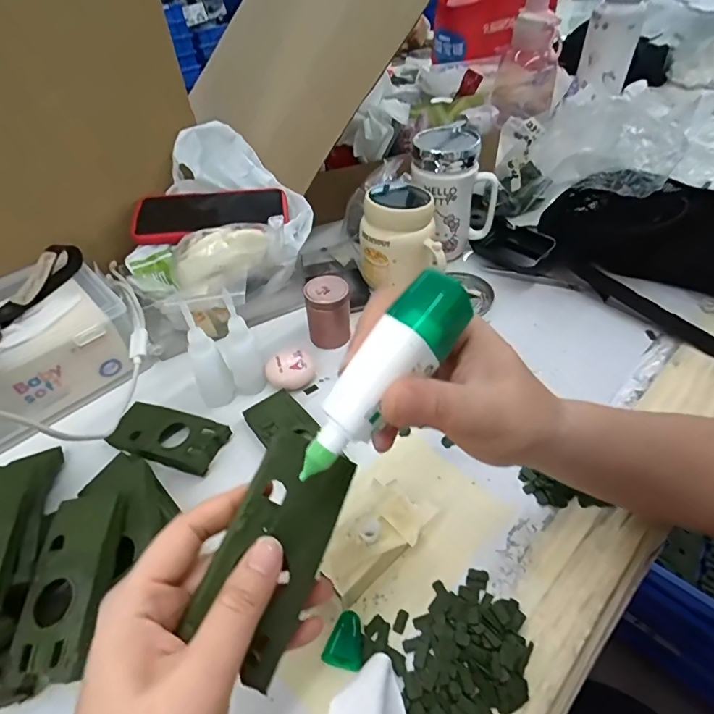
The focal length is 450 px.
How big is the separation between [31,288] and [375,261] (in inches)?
13.33

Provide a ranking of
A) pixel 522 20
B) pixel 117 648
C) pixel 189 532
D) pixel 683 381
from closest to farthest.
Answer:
pixel 117 648 → pixel 189 532 → pixel 683 381 → pixel 522 20

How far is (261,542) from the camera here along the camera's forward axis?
20.1 centimetres

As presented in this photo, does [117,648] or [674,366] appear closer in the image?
[117,648]

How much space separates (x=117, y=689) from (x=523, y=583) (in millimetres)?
257

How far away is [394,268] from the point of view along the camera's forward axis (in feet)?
1.642

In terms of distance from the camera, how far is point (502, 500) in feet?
1.159

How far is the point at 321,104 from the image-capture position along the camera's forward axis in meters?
0.554

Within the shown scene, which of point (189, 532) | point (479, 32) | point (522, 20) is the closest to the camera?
point (189, 532)

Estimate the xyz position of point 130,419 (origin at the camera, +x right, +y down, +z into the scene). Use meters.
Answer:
(-0.209, 0.058, 0.411)

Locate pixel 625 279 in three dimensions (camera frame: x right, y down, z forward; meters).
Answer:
(0.312, -0.090, 0.518)

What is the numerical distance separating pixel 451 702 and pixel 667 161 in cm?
49.5

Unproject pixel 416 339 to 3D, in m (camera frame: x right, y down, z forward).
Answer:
(0.023, -0.007, 0.175)

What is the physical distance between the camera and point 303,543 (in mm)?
215

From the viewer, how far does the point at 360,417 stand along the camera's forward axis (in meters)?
0.176

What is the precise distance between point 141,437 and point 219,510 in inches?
8.35

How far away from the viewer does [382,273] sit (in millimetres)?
507

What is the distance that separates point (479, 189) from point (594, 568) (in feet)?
1.731

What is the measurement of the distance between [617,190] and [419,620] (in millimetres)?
463

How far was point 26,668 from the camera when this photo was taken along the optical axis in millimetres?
250

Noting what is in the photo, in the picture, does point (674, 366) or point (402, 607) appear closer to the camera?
point (402, 607)

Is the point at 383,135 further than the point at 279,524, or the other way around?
the point at 383,135

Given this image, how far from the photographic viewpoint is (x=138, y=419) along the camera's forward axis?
0.407 meters
